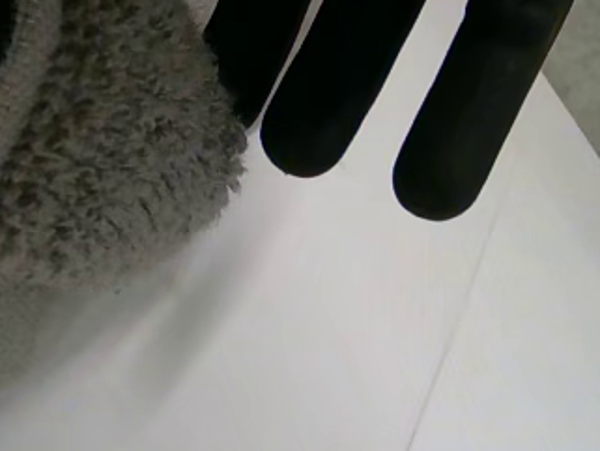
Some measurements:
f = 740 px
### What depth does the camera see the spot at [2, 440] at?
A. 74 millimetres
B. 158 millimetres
B.

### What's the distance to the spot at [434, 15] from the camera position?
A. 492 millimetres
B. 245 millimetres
A.

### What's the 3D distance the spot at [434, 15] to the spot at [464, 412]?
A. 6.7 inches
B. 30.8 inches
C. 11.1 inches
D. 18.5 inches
C.

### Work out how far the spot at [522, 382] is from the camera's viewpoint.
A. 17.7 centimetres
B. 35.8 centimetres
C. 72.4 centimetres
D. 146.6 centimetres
B.

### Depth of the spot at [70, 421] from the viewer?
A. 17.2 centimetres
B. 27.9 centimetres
A.

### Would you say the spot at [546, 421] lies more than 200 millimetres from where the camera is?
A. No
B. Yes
B.

